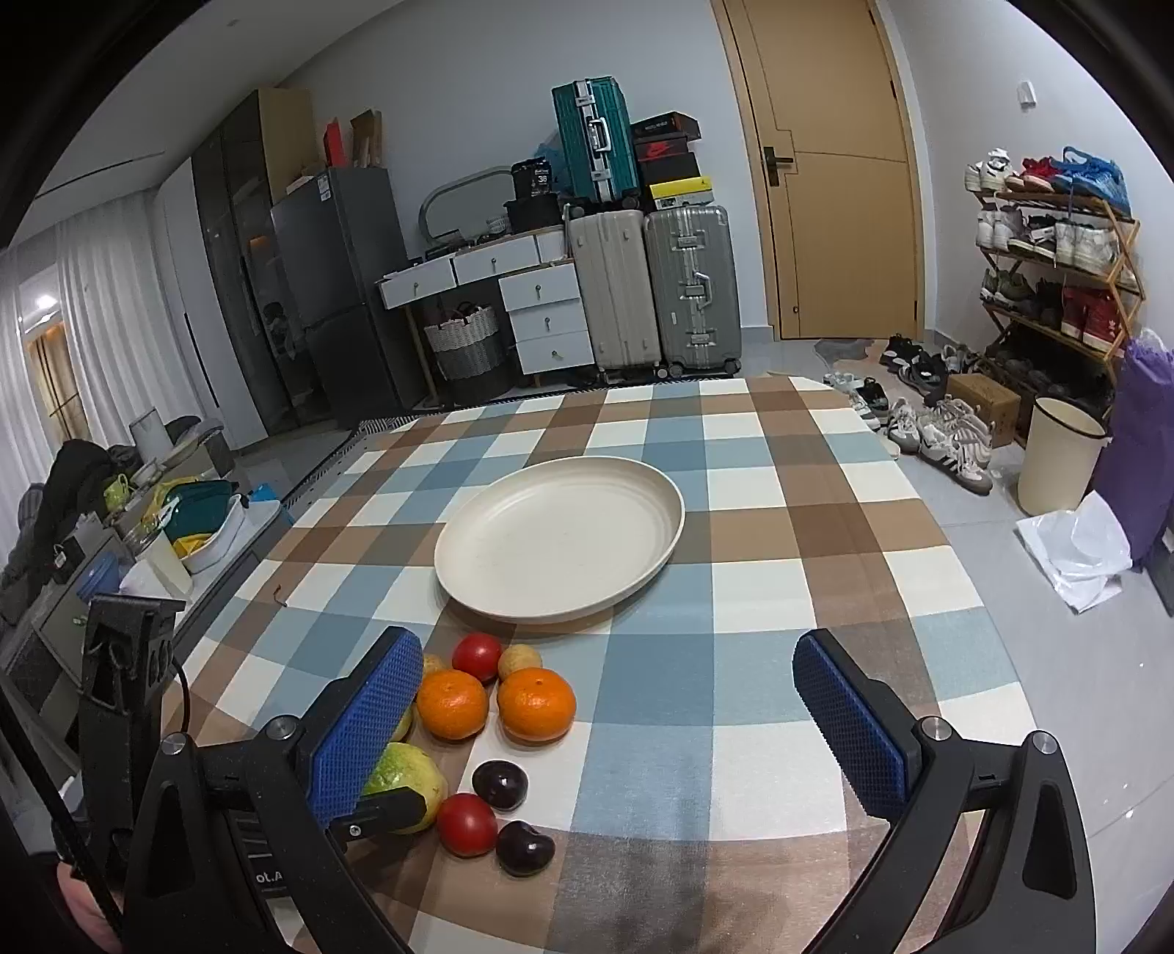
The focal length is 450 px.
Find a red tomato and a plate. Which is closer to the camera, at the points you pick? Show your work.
Red tomato: at (467, 823), depth ≈ 16.1 cm
Plate: at (556, 541), depth ≈ 36.3 cm
Comparison: 16.1 < 36.3
Closer: red tomato
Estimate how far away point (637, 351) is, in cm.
189.0
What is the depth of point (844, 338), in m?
2.114
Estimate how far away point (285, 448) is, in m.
2.392
